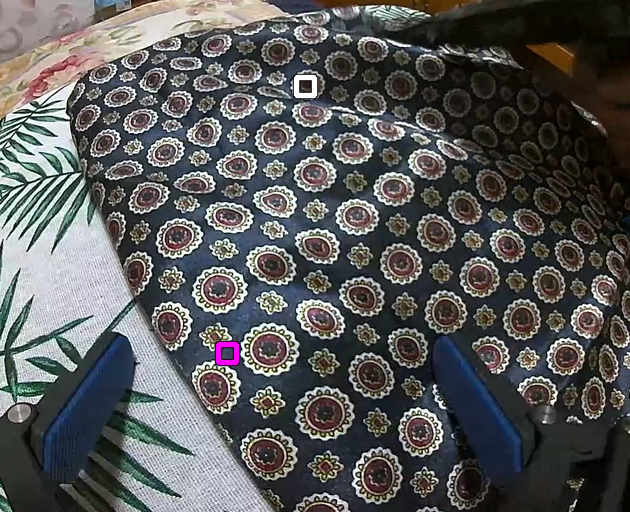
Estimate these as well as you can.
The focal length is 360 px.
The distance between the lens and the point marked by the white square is 176mm.
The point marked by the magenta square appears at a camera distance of 109mm.
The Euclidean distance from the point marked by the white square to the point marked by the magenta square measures 140mm.
